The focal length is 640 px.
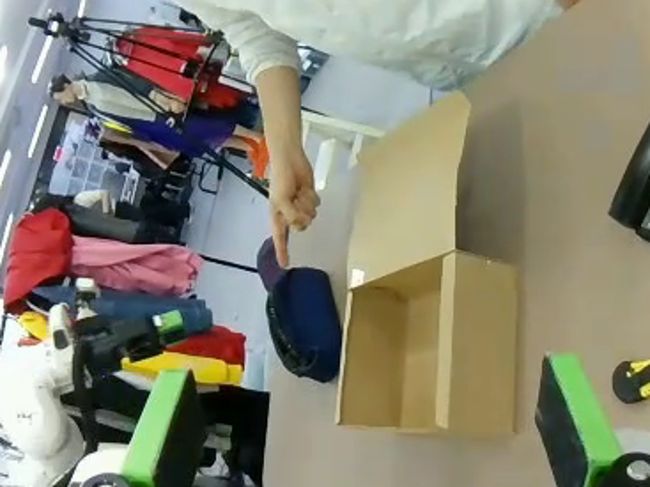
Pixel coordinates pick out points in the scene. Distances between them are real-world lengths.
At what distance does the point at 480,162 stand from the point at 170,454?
2.327 feet

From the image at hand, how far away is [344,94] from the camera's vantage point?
11.631ft

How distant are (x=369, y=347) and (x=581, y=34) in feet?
1.557

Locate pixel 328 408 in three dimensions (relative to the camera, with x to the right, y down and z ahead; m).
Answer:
(0.004, 0.266, 1.014)

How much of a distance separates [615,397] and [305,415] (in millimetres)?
666

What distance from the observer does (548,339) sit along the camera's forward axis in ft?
1.981

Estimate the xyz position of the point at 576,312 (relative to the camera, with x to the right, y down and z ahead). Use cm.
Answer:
(23.7, 6.9, 57.6)

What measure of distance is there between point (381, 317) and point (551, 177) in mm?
315

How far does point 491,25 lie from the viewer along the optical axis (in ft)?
2.492

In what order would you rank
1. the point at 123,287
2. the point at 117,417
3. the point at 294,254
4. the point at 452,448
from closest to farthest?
the point at 452,448 → the point at 294,254 → the point at 117,417 → the point at 123,287

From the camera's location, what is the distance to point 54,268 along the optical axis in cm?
212.1

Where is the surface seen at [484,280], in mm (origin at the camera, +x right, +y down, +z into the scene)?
(163, 40, 648)

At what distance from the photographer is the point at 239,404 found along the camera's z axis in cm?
222.1

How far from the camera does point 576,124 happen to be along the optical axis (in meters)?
0.625

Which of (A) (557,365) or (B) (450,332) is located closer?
(A) (557,365)

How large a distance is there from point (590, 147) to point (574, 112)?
0.177 feet

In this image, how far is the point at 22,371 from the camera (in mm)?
919

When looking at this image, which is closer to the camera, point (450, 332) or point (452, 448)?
point (450, 332)

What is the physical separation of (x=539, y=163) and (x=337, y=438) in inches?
21.05

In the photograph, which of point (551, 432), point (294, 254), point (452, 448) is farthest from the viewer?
point (294, 254)

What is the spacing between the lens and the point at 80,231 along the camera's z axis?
2.275 metres

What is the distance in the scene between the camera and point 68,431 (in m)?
0.950

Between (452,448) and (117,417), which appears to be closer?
(452,448)
